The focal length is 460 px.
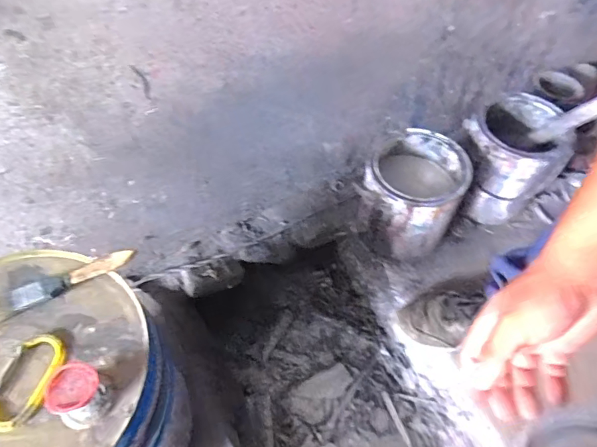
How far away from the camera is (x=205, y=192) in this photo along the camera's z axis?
0.819 meters

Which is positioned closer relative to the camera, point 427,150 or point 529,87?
point 427,150

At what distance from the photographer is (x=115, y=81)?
0.557 metres

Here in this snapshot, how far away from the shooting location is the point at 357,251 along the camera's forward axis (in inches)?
38.29

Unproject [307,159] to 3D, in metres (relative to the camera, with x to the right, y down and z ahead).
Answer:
(0.017, -0.127, 0.899)

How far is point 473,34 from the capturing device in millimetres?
858

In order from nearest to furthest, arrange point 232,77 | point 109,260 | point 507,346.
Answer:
point 507,346 → point 109,260 → point 232,77

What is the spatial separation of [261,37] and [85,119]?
254 millimetres

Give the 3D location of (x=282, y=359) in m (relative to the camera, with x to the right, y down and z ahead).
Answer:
(-0.036, 0.306, 1.041)

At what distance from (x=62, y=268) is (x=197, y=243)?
424 millimetres

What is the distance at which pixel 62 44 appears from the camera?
488mm

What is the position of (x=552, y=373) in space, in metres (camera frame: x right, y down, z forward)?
(0.217, 0.128, 0.403)

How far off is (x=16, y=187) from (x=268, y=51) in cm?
39.1

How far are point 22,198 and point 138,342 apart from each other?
321mm

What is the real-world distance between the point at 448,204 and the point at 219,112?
38.9cm

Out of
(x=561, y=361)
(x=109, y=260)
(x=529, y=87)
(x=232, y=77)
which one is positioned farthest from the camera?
(x=529, y=87)

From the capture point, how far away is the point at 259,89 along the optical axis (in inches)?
27.37

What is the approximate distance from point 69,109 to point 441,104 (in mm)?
741

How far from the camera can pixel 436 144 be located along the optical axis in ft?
2.733

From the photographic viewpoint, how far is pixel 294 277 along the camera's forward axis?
1139 millimetres

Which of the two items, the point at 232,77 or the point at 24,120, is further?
the point at 232,77

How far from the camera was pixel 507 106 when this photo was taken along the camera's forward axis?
0.920m

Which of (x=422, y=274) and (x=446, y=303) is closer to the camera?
(x=446, y=303)
